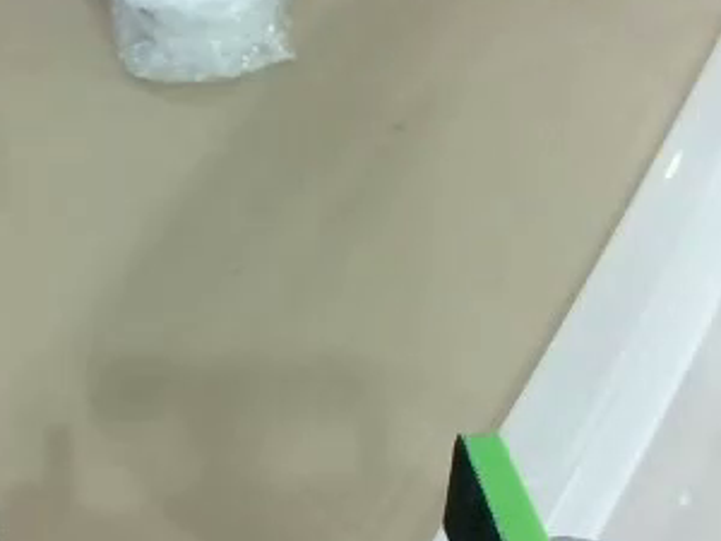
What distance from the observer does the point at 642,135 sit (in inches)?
12.70

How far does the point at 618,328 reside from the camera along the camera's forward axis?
0.821ft

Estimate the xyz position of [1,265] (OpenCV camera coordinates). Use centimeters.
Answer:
(-10.6, -0.1, 24.5)

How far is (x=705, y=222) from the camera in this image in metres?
0.23

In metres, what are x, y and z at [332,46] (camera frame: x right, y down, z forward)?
(-0.008, -0.074, 0.285)

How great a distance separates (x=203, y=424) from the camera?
0.26 m

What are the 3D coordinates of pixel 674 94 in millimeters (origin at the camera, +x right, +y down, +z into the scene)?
(126, -67, 330)

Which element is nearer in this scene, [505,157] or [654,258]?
[654,258]

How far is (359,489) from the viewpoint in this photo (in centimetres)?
27.6

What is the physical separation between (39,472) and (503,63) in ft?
0.68

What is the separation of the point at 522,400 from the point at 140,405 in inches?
4.97

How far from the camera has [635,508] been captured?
0.31 metres

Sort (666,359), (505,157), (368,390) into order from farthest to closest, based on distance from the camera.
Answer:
(505,157)
(368,390)
(666,359)

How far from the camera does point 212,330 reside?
265mm

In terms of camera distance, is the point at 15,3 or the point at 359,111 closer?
the point at 15,3

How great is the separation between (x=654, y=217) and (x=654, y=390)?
0.345ft

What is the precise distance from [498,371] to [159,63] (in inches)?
5.90

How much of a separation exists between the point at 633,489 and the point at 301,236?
15.3cm

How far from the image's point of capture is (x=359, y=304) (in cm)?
28.0

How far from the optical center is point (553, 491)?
20.4 centimetres

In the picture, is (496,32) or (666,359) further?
(496,32)

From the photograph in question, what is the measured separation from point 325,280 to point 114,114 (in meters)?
0.08

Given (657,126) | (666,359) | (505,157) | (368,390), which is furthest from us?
(657,126)
